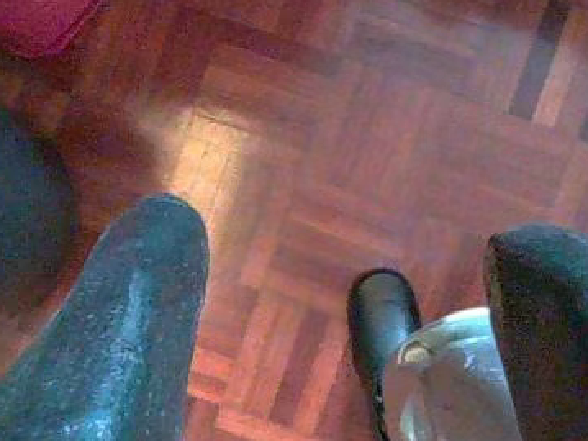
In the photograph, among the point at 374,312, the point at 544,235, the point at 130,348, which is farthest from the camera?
the point at 374,312

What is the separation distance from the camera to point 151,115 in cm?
65.7

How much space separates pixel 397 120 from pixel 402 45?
75 mm

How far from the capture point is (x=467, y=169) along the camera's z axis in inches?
25.76

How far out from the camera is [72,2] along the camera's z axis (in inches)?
23.60

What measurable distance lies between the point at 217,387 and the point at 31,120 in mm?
322

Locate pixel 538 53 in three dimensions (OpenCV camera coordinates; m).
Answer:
(0.243, -0.166, 0.650)

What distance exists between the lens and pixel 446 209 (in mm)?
655

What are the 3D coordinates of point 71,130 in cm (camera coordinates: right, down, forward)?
(-22.0, -8.9, 65.8)

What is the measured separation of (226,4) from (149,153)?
0.545 ft

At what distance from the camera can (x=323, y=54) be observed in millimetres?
653

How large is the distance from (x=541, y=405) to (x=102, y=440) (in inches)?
2.15

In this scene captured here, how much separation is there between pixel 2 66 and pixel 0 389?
2.190 feet

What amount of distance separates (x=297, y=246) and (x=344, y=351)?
11.3cm

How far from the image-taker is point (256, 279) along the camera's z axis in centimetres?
65.8

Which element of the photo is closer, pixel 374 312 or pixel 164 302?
pixel 164 302

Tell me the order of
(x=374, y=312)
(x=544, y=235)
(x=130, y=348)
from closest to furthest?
(x=130, y=348) → (x=544, y=235) → (x=374, y=312)

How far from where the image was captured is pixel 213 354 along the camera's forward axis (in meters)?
0.660

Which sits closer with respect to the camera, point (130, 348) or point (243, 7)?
point (130, 348)

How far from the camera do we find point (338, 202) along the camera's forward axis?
0.656 meters

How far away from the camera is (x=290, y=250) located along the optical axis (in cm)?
65.7

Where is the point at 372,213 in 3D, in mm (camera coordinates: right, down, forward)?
(78, -7, 655)

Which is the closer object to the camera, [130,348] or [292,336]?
[130,348]
